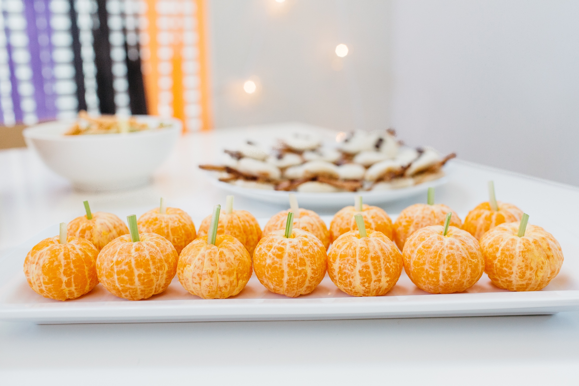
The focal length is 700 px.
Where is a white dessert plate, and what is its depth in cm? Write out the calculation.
Position in the image: (306, 199)
Edge pixels: (214, 150), (447, 181)
Apparent size = √((447 - 214)² + (181 - 150)²) = 235 px
True size ≈ 24.1 cm
Distance = focal length × true size / apparent size = 700 × 24.1 / 235 = 71.8 cm
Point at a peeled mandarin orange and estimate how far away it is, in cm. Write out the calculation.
Position in the image: (520, 257)
Edge pixels: (480, 248), (562, 264)
Apparent size = √((562 - 480)² + (264 - 248)²) = 84 px
True size ≈ 6.1 cm
Distance = focal length × true size / apparent size = 700 × 6.1 / 84 = 50.8 cm
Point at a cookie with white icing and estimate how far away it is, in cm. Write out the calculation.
Position in the image: (258, 168)
Edge pixels: (237, 163), (281, 174)
Apparent size = √((281 - 237)² + (174 - 163)²) = 45 px
True size ≈ 4.8 cm
Distance = focal length × true size / apparent size = 700 × 4.8 / 45 = 74.7 cm
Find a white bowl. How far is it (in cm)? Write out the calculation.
Position in the image: (103, 154)
Edge pixels: (28, 146), (168, 154)
Apparent size = √((168 - 28)² + (154 - 146)²) = 140 px
True size ≈ 15.4 cm
Distance = focal length × true size / apparent size = 700 × 15.4 / 140 = 77.0 cm
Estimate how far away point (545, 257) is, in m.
0.513
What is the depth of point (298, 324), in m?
0.508
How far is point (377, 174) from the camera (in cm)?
73.2
